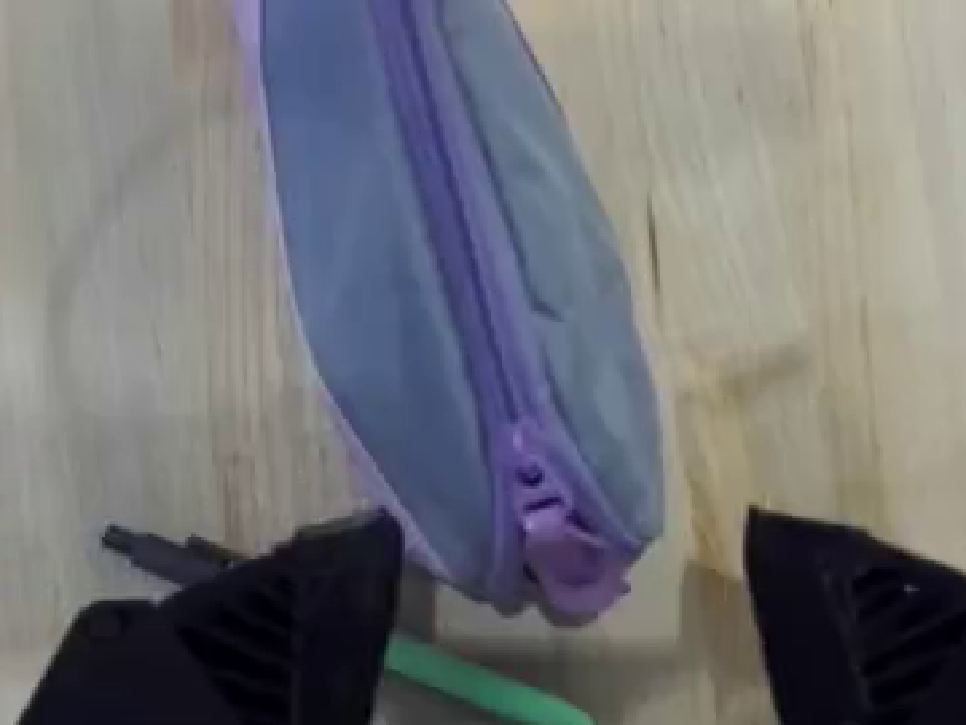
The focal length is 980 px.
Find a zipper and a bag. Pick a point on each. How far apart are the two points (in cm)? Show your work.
Zipper: pixel (564, 541), depth ~ 20.6 cm
Bag: pixel (462, 299), depth ~ 20.1 cm
Gap across the image ~ 5.4 cm
Depth gap = 20.6 - 20.1 = 0.5 cm
Total distance = sqrt(gap across the image**2 + depth gap**2) = sqrt(5.4**2 + 0.5**2) = 5.4 cm
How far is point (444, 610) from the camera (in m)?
0.29
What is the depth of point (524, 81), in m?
0.23
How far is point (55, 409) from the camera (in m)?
0.28
